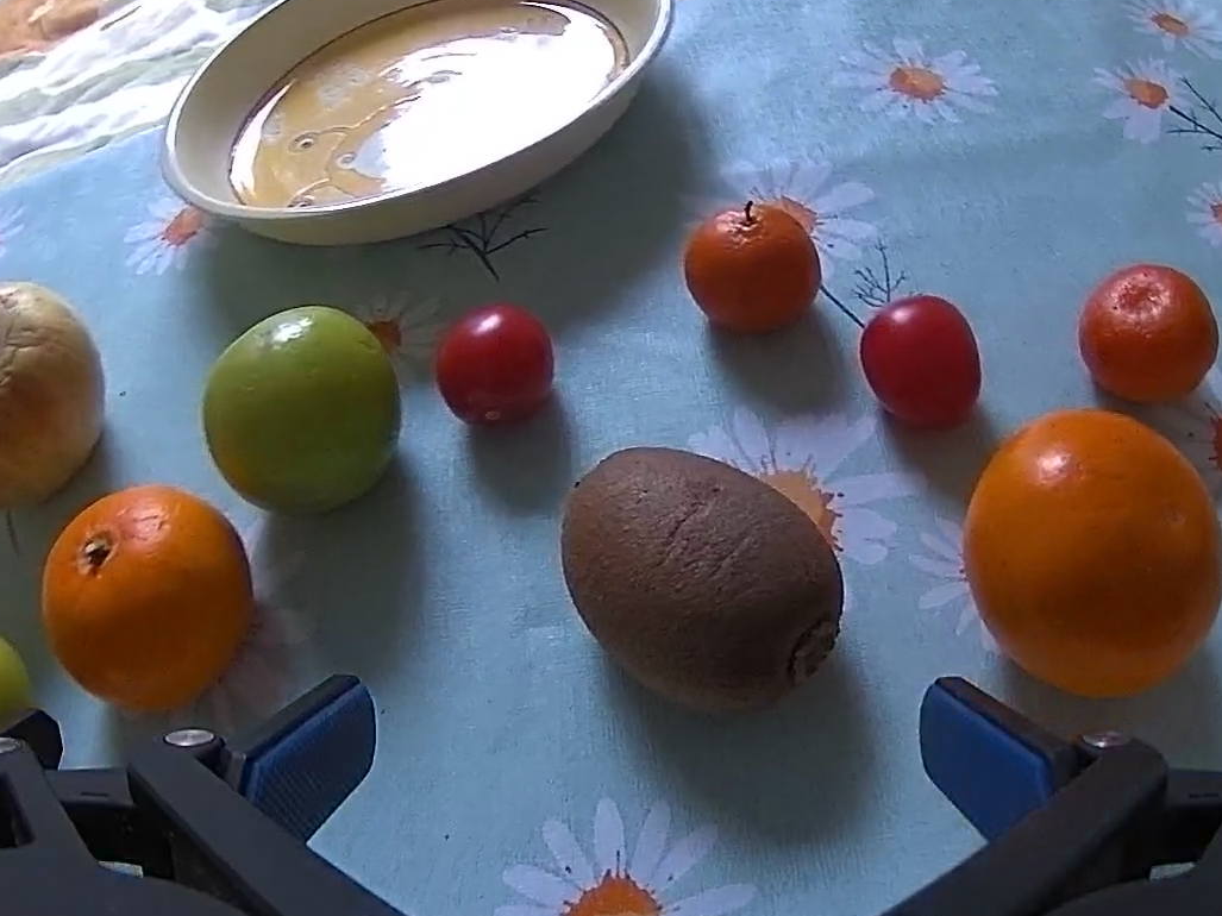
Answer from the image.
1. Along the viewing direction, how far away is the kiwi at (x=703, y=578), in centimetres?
17.3 cm
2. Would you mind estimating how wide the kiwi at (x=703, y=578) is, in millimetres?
66 mm
